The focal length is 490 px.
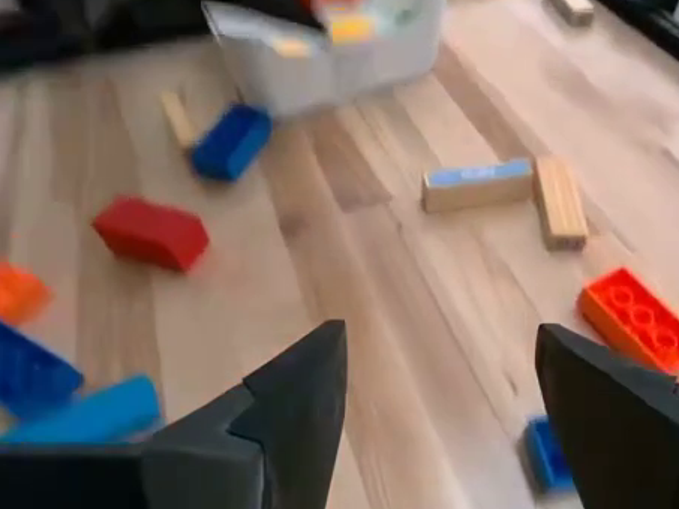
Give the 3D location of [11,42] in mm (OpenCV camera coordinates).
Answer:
(-307, -200, 500)

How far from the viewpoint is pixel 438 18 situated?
0.406 m

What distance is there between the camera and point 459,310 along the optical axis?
0.950 ft

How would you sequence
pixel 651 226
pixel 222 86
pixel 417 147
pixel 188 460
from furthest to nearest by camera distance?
1. pixel 222 86
2. pixel 417 147
3. pixel 651 226
4. pixel 188 460

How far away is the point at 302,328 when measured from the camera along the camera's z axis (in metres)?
0.295

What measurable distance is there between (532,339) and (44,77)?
0.498m

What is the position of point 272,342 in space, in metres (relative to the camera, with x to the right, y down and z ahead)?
(-0.038, 0.052, 0.291)

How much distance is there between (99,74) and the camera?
0.491 metres

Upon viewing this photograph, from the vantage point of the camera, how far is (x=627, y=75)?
41.9 cm

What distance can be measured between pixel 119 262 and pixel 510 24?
16.99 inches

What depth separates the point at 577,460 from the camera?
0.266 ft

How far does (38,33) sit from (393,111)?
0.358m

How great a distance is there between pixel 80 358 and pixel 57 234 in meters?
0.109

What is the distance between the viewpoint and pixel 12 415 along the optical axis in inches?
11.13

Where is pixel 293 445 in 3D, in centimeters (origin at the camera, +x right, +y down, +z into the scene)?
(-0.6, 2.7, 7.1)

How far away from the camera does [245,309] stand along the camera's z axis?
308 mm

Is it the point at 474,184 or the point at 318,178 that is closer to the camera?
the point at 474,184

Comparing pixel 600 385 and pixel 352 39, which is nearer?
pixel 600 385

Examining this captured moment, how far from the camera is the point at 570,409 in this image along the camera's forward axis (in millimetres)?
83

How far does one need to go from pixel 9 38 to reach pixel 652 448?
61.2 centimetres

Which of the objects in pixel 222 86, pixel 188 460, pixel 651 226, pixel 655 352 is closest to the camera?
pixel 188 460

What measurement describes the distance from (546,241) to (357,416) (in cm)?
16.7
